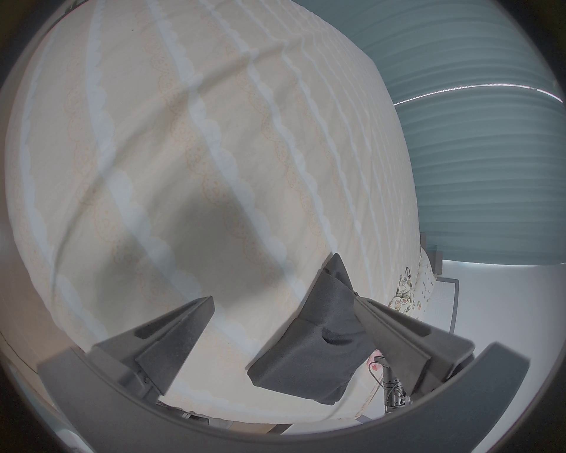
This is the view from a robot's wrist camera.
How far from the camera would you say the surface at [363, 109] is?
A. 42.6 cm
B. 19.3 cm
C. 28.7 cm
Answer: C
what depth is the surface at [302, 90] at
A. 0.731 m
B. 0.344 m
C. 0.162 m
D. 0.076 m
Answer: C
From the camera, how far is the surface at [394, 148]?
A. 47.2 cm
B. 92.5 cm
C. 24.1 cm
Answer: A
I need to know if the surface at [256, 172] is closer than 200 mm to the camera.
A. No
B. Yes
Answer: B
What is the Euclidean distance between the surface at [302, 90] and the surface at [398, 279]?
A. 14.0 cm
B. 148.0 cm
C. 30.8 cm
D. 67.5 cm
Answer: D
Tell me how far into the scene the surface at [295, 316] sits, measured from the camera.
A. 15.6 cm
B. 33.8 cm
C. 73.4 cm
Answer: A
